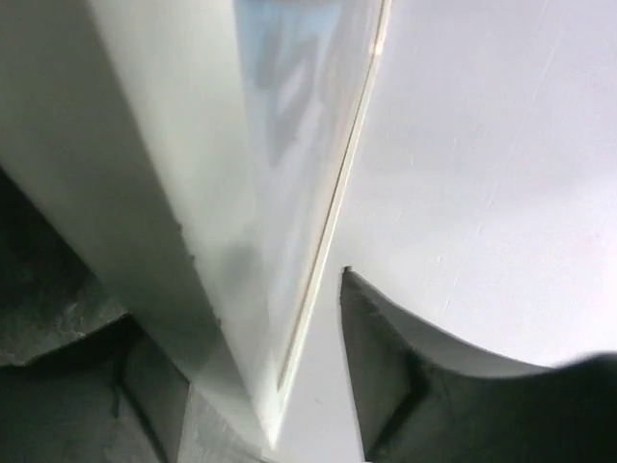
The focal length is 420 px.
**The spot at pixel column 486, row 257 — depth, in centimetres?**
~71.3 cm

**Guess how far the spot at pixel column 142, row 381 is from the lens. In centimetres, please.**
~8.1 cm

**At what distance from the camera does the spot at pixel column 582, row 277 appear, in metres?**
~0.689 m

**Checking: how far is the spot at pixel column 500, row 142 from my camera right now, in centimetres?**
~66.1 cm

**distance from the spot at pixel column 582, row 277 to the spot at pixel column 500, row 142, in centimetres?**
~25.1 cm

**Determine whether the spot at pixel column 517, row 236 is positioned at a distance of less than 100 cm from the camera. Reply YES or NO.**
YES

